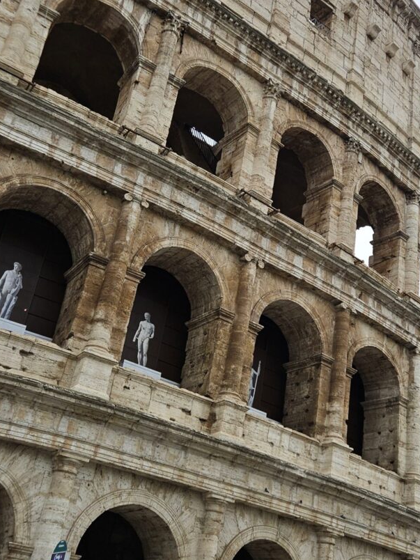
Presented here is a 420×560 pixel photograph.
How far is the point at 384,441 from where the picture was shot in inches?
717

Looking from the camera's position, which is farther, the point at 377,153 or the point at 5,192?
the point at 377,153

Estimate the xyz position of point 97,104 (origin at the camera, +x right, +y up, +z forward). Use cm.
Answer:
(-293, 459, 2014)

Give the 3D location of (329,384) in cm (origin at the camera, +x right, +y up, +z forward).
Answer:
(269, -234, 1680)

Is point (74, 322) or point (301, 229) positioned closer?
point (74, 322)

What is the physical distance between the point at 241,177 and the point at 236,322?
366cm

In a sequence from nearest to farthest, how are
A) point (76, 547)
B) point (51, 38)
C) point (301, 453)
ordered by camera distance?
point (76, 547) → point (301, 453) → point (51, 38)

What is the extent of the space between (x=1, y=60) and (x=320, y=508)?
35.0 ft

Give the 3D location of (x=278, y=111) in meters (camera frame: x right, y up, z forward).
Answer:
(1.71, 4.19, 18.72)

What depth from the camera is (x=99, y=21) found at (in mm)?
17029

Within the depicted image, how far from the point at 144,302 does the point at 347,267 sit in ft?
15.7

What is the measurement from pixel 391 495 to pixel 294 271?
5.60 meters

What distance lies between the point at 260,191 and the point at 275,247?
141cm

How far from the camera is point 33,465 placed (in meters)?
12.3

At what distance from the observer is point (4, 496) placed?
1214 cm

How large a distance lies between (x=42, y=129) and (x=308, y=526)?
9266 millimetres

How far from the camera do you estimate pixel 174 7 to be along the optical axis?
56.7ft

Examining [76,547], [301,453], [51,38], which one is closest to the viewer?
[76,547]

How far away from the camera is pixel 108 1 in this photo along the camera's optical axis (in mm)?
16625

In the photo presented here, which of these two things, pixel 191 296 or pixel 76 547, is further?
pixel 191 296

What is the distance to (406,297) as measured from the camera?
1929 centimetres

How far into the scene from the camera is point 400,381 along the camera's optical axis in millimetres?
18502

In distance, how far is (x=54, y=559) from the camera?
10016mm
